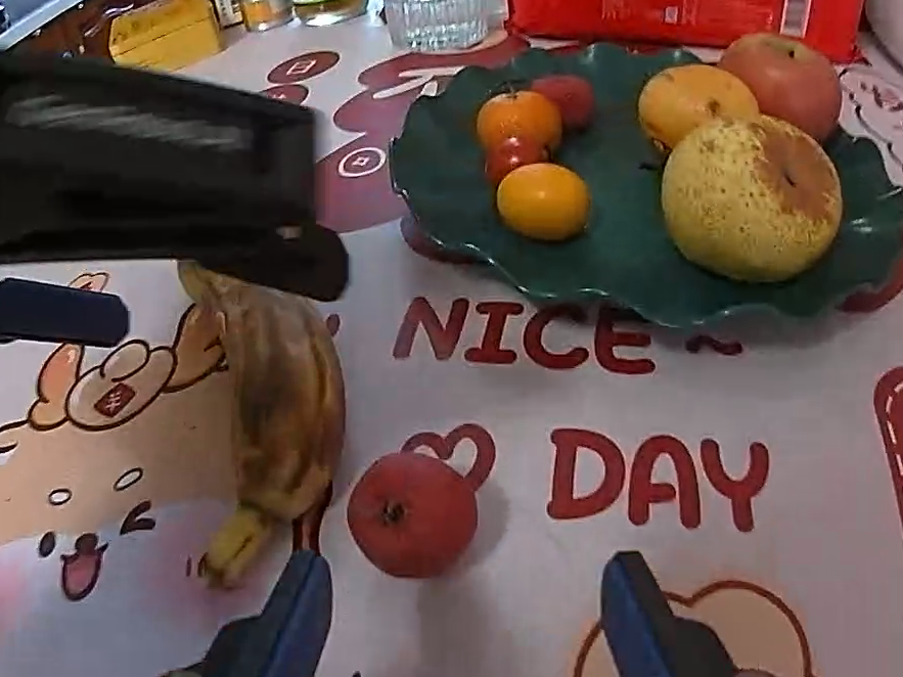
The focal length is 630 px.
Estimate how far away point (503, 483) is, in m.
0.187
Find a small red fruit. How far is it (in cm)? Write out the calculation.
Position in the image: (413, 516)
Edges: (364, 473), (458, 557)
Apparent size = sqrt((458 - 364)**2 + (557 - 473)**2) = 126 px
Physical size ~ 3.2 cm
Distance from the camera = focal length * physical size / apparent size = 630 * 3.2 / 126 = 16.0 cm
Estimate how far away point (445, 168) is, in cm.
27.0
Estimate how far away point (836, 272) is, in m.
0.206
